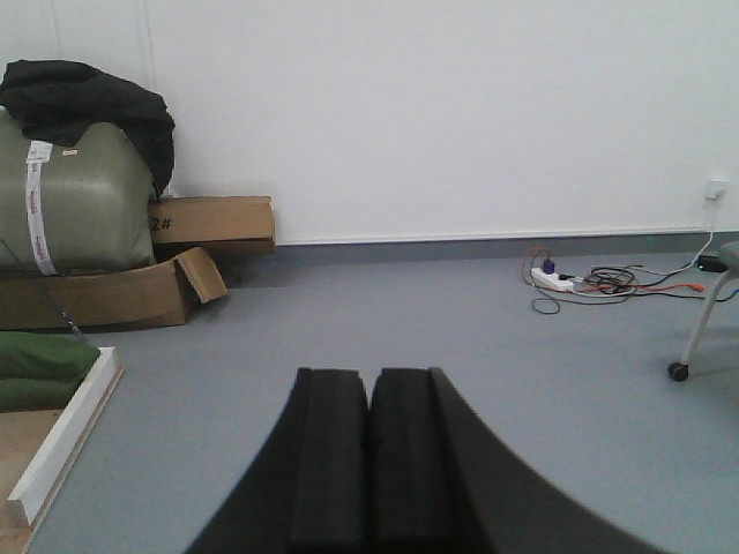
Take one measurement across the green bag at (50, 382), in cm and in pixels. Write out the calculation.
True size ≈ 19.9 cm
Edge pixels: (50, 336), (50, 409)
Size in the image = 409 - 336 = 73 px
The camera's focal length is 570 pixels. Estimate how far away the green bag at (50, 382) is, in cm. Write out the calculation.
Depth = focal length * true size / size in the image = 570 * 19.9 / 73 = 155.4 cm
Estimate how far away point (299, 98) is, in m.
2.364
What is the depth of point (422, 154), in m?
2.487
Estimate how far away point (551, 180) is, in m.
2.582
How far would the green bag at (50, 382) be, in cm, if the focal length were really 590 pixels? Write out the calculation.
Depth = focal length * true size / size in the image = 590 * 19.9 / 73 = 160.8 cm
